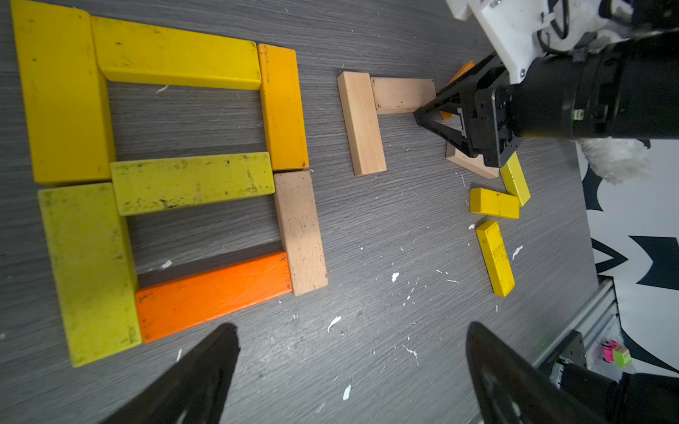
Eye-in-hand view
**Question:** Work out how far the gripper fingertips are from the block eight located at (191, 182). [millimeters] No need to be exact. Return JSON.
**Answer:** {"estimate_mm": 132}

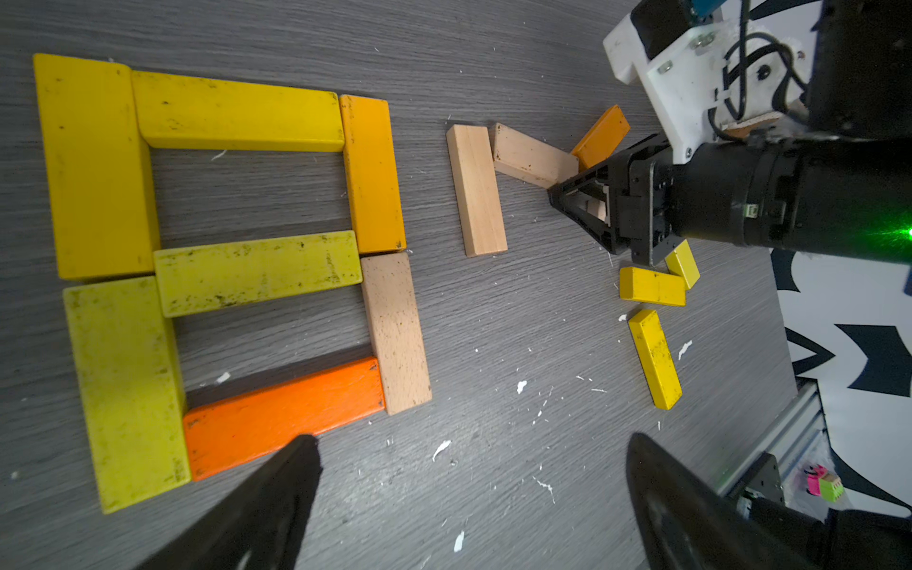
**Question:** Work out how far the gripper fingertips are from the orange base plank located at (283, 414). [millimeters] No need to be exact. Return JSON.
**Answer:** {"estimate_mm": 116}

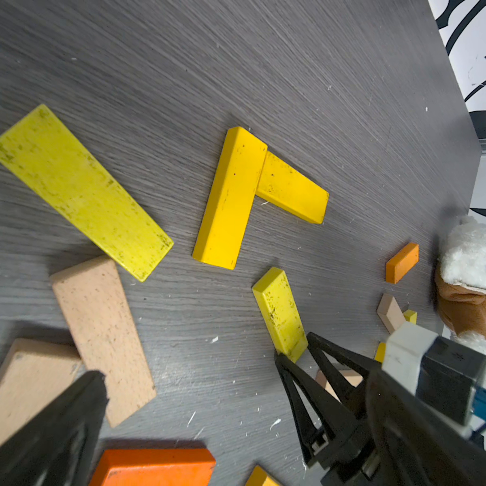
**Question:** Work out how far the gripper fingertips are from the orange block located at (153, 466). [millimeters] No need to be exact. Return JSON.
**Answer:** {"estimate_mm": 130}

